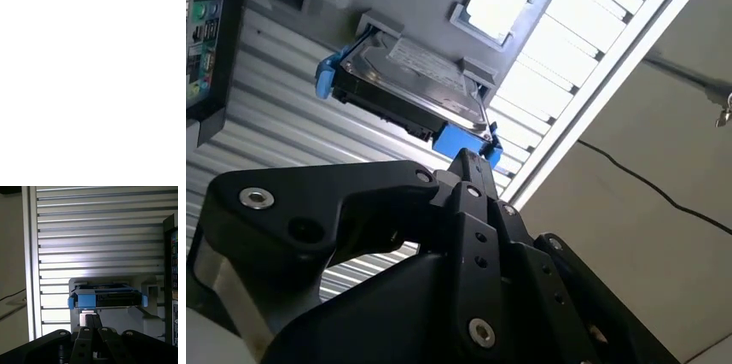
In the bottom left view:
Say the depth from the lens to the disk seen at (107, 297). The depth is 22.0cm.
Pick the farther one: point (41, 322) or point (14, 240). point (14, 240)
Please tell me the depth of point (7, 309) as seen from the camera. The camera is 116.3cm from point (7, 309).
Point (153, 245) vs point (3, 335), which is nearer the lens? I'd say point (153, 245).
